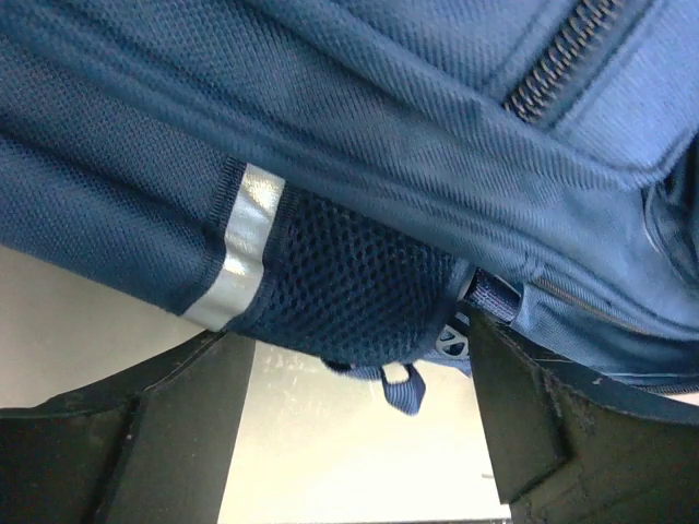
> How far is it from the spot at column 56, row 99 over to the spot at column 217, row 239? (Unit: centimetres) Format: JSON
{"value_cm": 3.5}
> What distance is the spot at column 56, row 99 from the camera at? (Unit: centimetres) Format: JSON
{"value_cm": 6.9}
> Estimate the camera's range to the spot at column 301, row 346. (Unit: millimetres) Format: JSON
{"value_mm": 104}
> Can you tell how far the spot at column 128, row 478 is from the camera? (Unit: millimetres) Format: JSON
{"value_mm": 69}
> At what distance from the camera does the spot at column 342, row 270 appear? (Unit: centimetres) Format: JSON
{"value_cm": 9.6}
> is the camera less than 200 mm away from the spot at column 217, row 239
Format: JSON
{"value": true}
